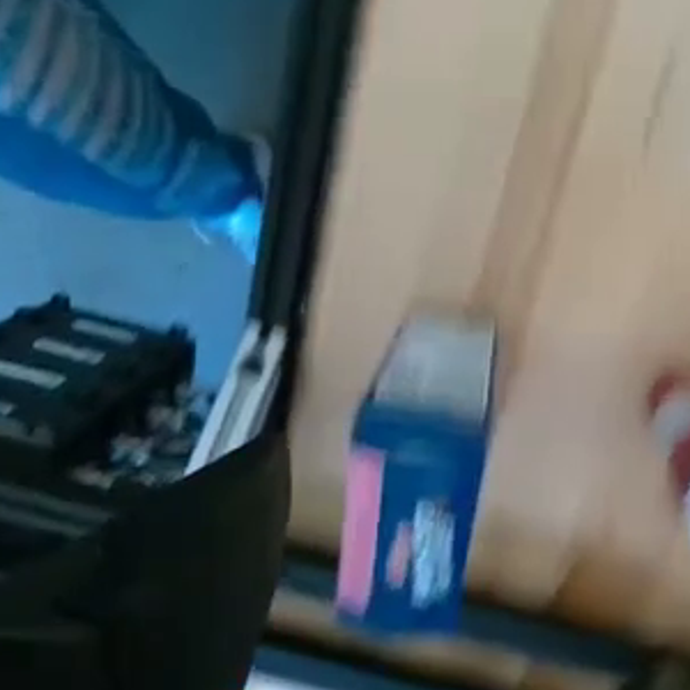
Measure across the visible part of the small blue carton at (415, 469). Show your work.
Physical span ≈ 3.9 cm
Opposite edges: (348, 459), (480, 480)
Apparent span = sqrt((480 - 348)^2 + (480 - 459)^2) = 134 px
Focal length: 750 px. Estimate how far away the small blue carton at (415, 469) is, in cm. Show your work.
Distance = focal length * physical span / apparent span = 750 * 3.9 / 134 = 21.8 cm
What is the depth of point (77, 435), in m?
0.403
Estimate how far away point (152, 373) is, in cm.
48.3
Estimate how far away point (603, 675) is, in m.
0.366
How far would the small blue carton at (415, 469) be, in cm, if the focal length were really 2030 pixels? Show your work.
Distance = focal length * physical span / apparent span = 2030 * 3.9 / 134 = 59.1 cm
